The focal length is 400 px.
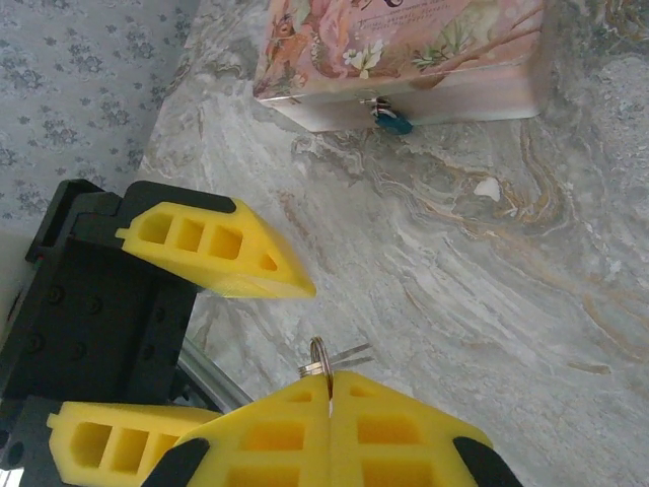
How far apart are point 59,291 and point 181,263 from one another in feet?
0.138

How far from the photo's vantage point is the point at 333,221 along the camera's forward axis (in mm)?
406

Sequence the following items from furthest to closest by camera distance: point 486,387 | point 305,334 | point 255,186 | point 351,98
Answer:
1. point 255,186
2. point 305,334
3. point 351,98
4. point 486,387

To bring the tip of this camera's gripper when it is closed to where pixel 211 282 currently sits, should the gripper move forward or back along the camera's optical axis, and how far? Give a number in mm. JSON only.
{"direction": "forward", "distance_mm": 56}

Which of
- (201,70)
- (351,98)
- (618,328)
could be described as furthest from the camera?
(201,70)

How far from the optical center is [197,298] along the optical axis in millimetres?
507

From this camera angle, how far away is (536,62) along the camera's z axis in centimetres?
25.1

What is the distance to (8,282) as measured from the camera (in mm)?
144

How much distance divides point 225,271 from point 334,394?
2.42 inches

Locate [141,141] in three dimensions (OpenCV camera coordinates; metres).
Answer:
(-0.324, -0.180, 0.692)

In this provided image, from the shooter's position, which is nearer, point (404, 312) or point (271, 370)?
point (404, 312)

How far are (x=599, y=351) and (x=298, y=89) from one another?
0.304 meters

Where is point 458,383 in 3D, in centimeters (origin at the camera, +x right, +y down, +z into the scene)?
(10.6, 11.1, 31.5)

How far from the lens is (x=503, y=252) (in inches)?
12.23

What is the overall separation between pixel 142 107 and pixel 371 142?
47.1 cm

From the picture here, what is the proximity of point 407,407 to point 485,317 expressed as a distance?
0.263 m

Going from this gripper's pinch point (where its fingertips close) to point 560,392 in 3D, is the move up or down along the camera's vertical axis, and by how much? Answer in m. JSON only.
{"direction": "down", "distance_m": 0.069}

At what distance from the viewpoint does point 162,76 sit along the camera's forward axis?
2.223 ft

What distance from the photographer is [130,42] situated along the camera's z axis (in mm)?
620

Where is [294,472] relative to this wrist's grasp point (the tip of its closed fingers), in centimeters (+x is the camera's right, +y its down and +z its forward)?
(-0.6, -0.2, -3.6)

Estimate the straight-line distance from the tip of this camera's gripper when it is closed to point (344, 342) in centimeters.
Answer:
29.1

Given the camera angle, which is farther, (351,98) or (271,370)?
(271,370)

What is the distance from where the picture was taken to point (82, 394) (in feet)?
0.449

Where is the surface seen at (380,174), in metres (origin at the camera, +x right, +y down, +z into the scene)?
(0.053, -0.068, 0.383)

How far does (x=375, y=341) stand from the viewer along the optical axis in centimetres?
36.0

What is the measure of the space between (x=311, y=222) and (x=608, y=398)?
287 millimetres

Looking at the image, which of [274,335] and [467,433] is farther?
[274,335]
